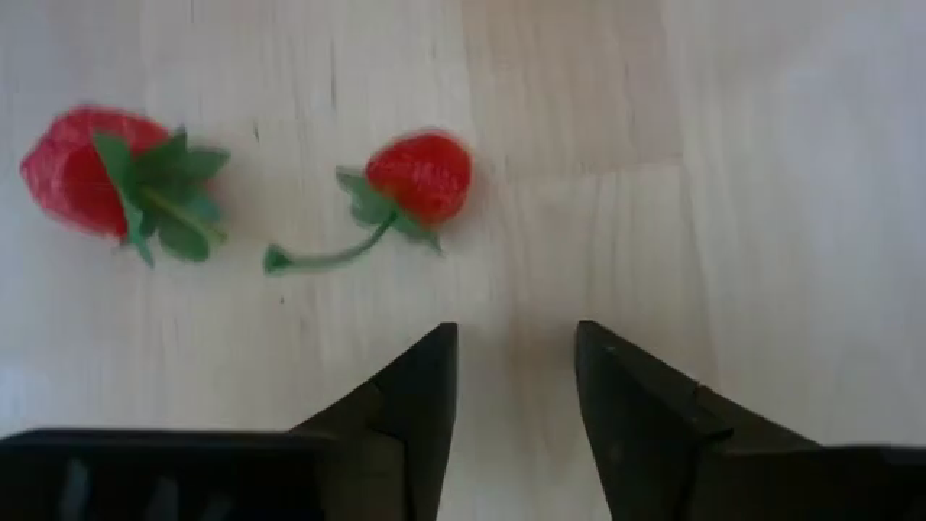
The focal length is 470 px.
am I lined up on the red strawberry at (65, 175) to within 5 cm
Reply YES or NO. NO.
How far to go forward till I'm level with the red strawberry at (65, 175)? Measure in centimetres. 0.6 cm.
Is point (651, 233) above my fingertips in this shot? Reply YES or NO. YES.
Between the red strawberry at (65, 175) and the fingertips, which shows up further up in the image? The red strawberry at (65, 175).
